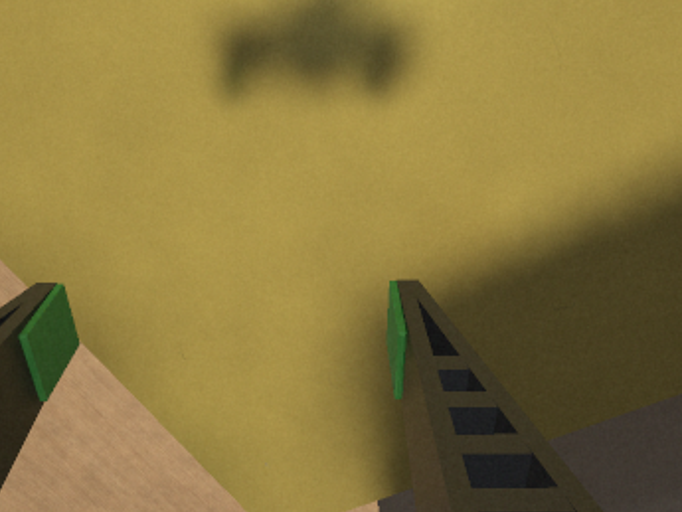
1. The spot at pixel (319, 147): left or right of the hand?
Right.
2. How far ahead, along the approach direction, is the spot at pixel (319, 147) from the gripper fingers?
8.8 cm.
